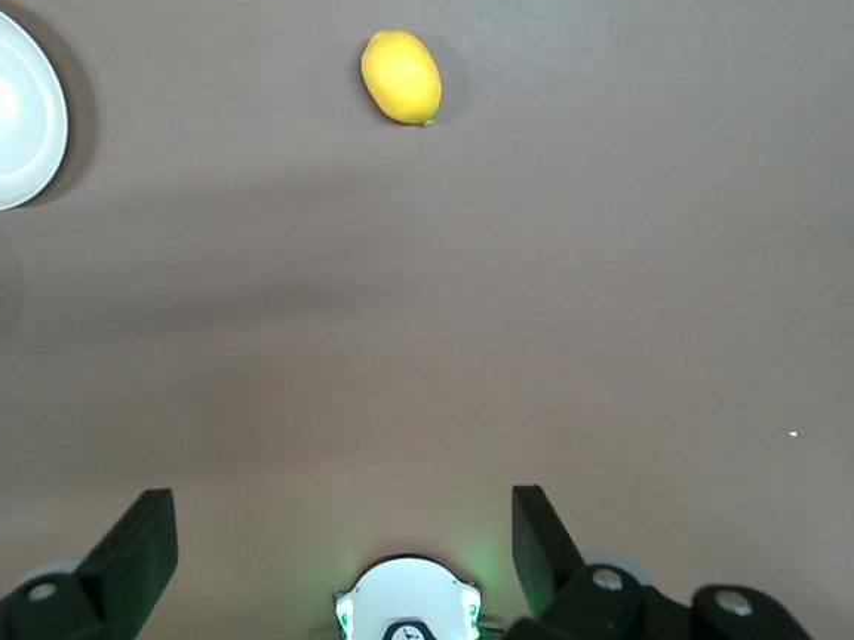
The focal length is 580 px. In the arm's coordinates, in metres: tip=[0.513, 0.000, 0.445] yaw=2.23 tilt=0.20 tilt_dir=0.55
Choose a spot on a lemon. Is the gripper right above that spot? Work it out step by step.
Lemon: at (398, 65)
Going straight down, the gripper lands at: (377, 209)
Gap right in the image ≈ 0.020 m
Gap up in the image ≈ 0.137 m
Image right, in the arm's axes = (cos(yaw), sin(yaw)) = (cos(2.23), sin(2.23)) = (-0.612, 0.790)
Image up, in the arm's axes = (-sin(yaw), cos(yaw)) = (-0.790, -0.612)
Move = gap right × image right + gap up × image up = 0.020 × (-0.612, 0.790) + 0.137 × (-0.790, -0.612) = (-0.120, -0.068) m
New position = tip + move = (0.513, 0.000) + (-0.120, -0.068) = (0.393, -0.068) m
Distance to move = √((-0.120)² + (-0.068)²) = 0.138 m
Lined up (within 0.02 m)? 0.138 ≥ 0.02, so no
